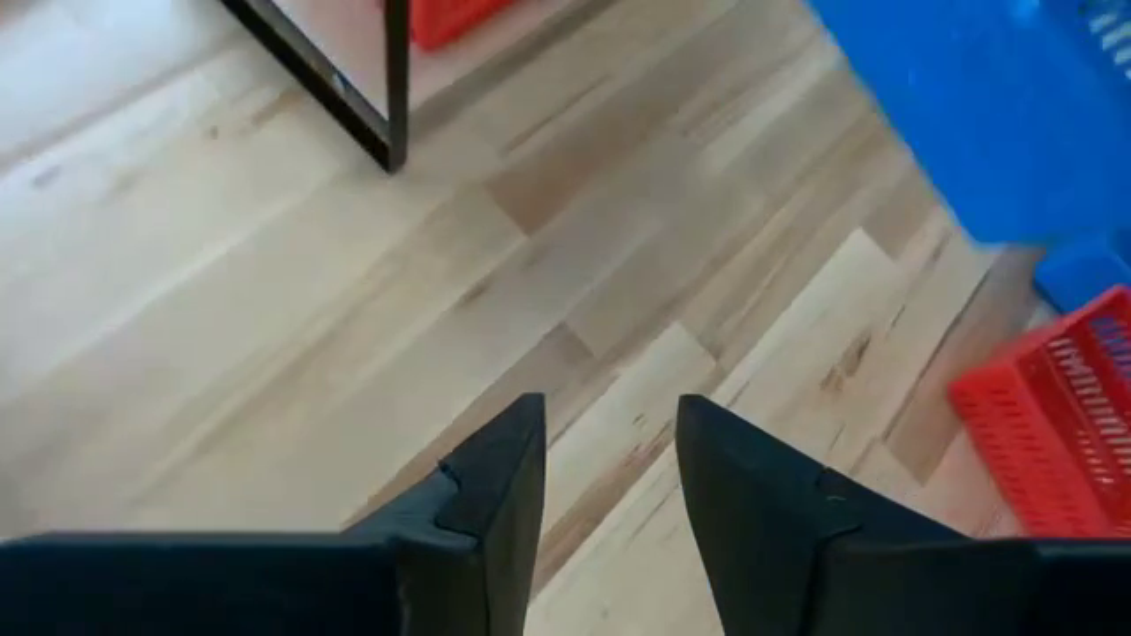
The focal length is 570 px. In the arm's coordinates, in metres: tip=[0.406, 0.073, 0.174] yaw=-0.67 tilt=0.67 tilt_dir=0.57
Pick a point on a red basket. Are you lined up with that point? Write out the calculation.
Red basket: at (1011, 407)
Going straight down, the gripper lands at: (498, 465)
Gap right in the picture ≈ 0.281 m
Gap up in the picture ≈ 0.030 m
Picture right, in the arm's axes = (cos(yaw), sin(yaw)) = (cos(-0.67), sin(-0.67)) = (0.784, -0.621)
Picture up, in the arm's axes = (-sin(yaw), cos(yaw)) = (0.621, 0.784)
Move = gap right × picture right + gap up × picture up = 0.281 × (0.784, -0.621) + 0.030 × (0.621, 0.784) = (0.239, -0.151) m
Target = tip + move = (0.406, 0.073) + (0.239, -0.151) = (0.645, -0.078) m
Distance to move = √(0.239² + (-0.151)²) = 0.283 m
Lined up (within 0.02 m)? 0.283 ≥ 0.02, so no
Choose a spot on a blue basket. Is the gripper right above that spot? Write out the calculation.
Blue basket: at (1085, 265)
Going straight down, the gripper lands at: (498, 465)
Gap right in the picture ≈ 0.365 m
Gap up in the picture ≈ 0.124 m
Picture right, in the arm's axes = (cos(yaw), sin(yaw)) = (cos(-0.67), sin(-0.67)) = (0.784, -0.621)
Picture up, in the arm's axes = (-sin(yaw), cos(yaw)) = (0.621, 0.784)
Move = gap right × picture right + gap up × picture up = 0.365 × (0.784, -0.621) + 0.124 × (0.621, 0.784) = (0.363, -0.129) m
Target = tip + move = (0.406, 0.073) + (0.363, -0.129) = (0.769, -0.056) m
Distance to move = √(0.363² + (-0.129)²) = 0.385 m
Lined up (within 0.02 m)? 0.385 ≥ 0.02, so no
